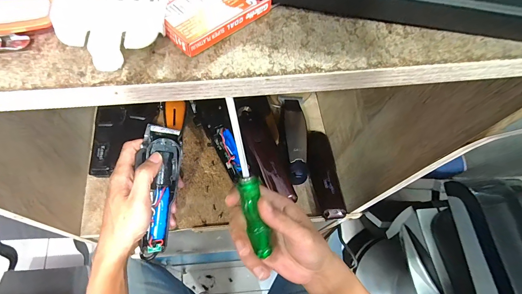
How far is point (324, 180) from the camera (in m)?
0.400
